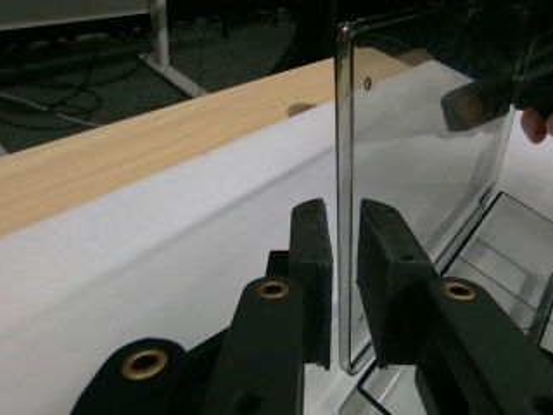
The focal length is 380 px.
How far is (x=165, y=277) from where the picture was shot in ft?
0.72

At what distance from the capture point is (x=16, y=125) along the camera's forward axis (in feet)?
4.41

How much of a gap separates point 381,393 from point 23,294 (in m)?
0.19

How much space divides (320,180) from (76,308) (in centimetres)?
18.4

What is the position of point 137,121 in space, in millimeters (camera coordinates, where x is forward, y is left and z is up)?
(351, 125, 77)

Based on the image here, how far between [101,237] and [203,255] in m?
0.06

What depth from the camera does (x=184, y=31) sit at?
2053mm

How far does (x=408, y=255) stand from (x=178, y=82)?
172.9 cm

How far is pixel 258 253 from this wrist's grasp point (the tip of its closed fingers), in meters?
0.13

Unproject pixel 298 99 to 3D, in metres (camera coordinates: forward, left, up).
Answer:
(0.428, -0.026, 0.123)

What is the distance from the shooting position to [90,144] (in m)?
0.32

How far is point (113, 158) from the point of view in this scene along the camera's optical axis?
1.025 ft

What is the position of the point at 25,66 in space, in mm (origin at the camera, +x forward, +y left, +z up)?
(1588, 1002, 565)

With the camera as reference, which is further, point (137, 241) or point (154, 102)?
point (154, 102)

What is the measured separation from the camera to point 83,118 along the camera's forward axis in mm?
1428

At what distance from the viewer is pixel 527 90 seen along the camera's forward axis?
0.22 m

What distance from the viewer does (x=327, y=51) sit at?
1.35m

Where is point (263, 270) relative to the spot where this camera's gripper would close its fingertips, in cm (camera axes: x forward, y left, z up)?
(11.9, 2.7, -3.1)

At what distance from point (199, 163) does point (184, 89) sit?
1.46 meters

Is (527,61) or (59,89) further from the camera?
(59,89)

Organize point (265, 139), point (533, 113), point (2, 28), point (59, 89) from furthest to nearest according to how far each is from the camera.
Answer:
point (59, 89) → point (2, 28) → point (265, 139) → point (533, 113)

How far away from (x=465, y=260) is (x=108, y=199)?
0.25 m

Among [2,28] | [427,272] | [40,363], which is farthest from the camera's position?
[2,28]

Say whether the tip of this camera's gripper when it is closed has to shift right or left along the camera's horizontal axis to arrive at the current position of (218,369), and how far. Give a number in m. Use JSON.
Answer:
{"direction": "left", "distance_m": 0.028}

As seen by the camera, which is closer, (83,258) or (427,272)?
(427,272)

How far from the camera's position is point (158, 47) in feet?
5.40

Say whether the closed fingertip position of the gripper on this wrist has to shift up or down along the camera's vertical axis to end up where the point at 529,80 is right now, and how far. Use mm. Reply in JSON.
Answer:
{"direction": "up", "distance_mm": 85}
